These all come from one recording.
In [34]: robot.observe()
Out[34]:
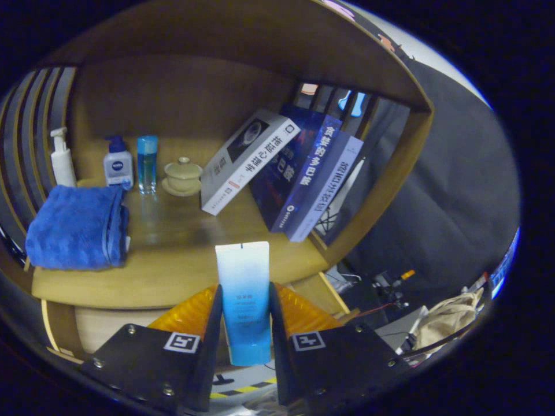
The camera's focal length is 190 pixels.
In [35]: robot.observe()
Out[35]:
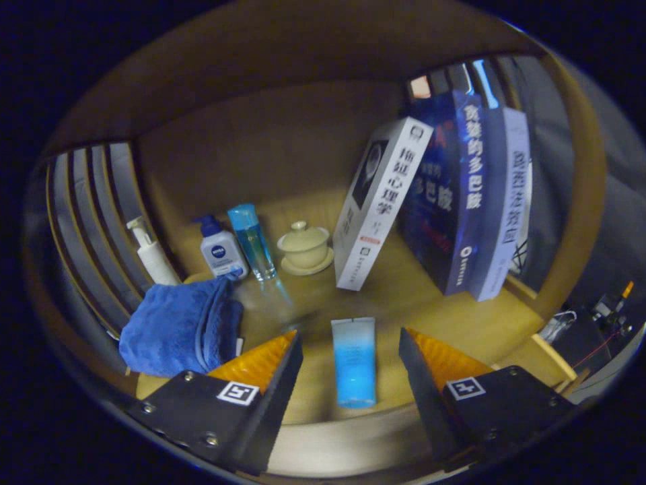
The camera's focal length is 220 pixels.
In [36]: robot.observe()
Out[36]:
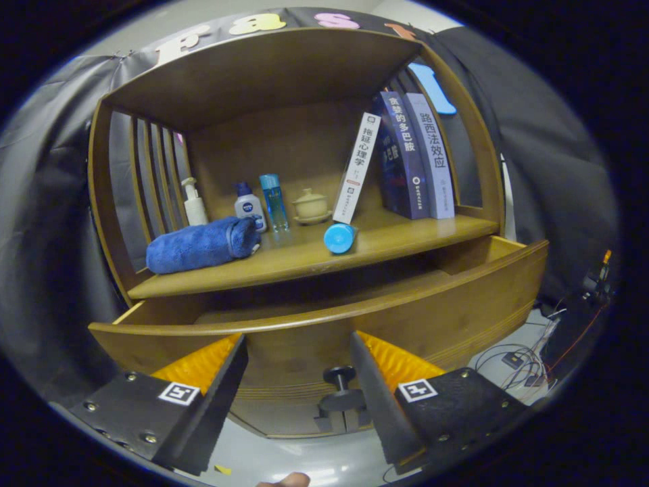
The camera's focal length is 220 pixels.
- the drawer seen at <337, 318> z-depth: 0.14 metres
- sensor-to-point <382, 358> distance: 0.10 metres
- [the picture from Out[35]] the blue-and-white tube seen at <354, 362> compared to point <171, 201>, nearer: the blue-and-white tube seen at <354, 362>
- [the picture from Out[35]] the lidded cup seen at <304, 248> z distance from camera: 0.32 metres
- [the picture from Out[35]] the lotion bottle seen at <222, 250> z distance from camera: 0.33 metres
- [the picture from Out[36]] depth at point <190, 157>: 0.47 metres
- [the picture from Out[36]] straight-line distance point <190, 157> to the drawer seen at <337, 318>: 0.59 metres
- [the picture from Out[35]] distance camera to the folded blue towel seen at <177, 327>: 0.19 metres
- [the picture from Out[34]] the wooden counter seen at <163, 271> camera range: 0.22 metres
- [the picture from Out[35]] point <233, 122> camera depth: 0.30 metres
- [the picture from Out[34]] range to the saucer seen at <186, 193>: 0.36 metres
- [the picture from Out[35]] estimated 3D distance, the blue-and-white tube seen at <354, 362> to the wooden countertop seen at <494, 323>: 0.16 metres
